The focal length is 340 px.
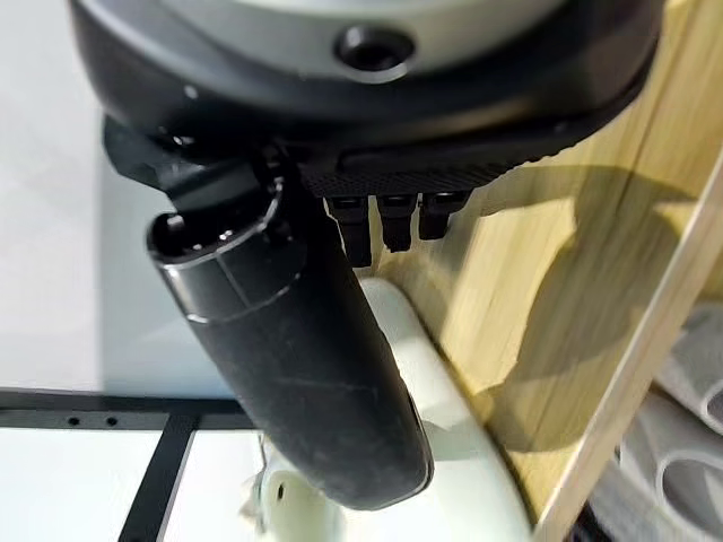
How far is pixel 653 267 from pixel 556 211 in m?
0.045

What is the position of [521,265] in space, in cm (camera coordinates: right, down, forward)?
(7.2, -0.7, 15.3)

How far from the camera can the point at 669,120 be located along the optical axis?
9.9 centimetres

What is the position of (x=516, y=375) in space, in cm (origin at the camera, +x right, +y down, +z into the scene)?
(6.8, 4.1, 15.0)

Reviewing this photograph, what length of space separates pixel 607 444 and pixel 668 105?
0.108 metres

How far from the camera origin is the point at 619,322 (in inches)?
4.23

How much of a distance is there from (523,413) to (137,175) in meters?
0.154

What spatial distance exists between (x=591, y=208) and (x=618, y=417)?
7.1 cm

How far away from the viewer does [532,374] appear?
141 mm

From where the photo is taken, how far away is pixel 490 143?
0.054 metres

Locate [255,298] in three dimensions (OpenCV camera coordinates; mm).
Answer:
(-19, 3, 61)

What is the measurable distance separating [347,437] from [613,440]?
97mm

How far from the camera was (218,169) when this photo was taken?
5.6 cm

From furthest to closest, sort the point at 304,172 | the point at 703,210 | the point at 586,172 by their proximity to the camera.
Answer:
the point at 586,172 → the point at 703,210 → the point at 304,172

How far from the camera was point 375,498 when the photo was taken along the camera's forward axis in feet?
0.307

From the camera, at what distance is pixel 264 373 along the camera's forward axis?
6.9 centimetres

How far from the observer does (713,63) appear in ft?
0.291

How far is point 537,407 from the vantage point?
13.7 cm

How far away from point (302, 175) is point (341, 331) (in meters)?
0.031

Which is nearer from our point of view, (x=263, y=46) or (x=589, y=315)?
(x=263, y=46)

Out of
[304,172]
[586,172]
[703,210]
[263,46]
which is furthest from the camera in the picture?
[586,172]

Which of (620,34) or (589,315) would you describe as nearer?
(620,34)
